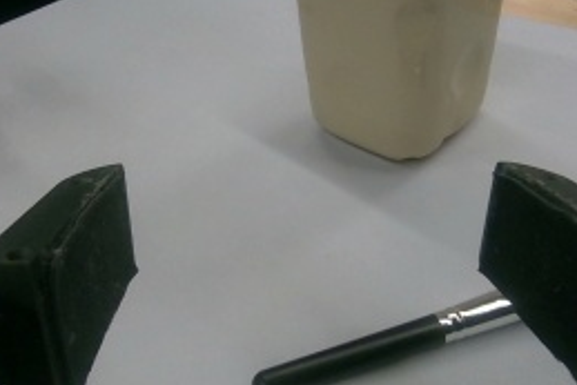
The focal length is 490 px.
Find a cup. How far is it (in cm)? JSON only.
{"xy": [402, 41], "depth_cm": 21.4}
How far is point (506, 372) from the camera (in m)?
0.174
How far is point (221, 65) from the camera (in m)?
0.384
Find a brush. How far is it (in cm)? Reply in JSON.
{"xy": [382, 348], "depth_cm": 18.0}
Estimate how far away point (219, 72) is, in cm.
37.7
